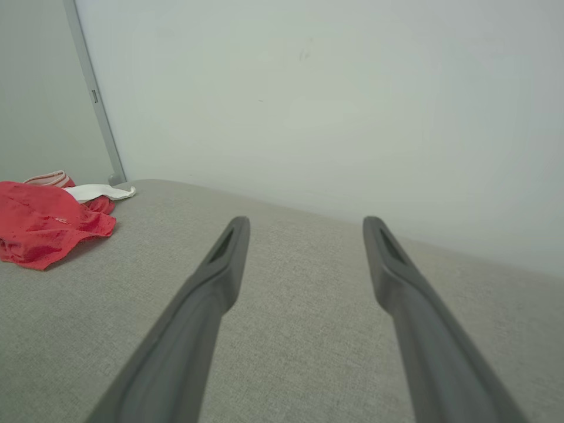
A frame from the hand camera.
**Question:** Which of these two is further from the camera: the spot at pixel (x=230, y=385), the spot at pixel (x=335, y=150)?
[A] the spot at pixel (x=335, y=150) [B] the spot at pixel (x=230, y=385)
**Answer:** [A]

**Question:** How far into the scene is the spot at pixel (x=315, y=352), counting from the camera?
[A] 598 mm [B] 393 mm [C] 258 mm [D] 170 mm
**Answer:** [C]

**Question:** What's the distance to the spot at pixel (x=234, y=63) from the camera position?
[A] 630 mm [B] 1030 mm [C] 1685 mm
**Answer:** [A]

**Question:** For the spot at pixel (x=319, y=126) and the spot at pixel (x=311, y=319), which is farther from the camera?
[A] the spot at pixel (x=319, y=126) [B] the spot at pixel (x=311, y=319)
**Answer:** [A]

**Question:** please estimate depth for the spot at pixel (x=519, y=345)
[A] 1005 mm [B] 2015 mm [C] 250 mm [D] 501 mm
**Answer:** [C]

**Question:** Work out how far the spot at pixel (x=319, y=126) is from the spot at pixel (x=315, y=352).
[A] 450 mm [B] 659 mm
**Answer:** [A]

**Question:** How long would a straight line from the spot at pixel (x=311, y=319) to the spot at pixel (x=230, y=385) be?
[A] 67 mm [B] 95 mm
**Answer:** [B]

